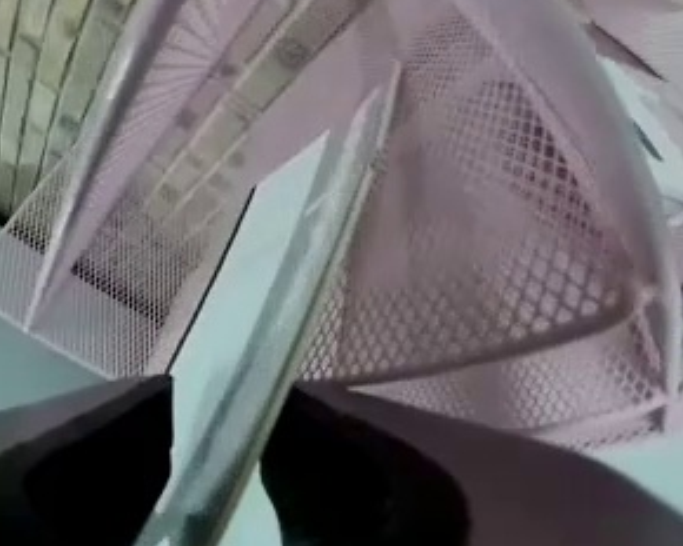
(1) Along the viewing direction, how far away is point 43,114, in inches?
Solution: 16.9
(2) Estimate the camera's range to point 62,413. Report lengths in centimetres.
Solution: 6.3
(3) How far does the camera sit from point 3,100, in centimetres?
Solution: 39.7
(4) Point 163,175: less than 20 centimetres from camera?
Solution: no
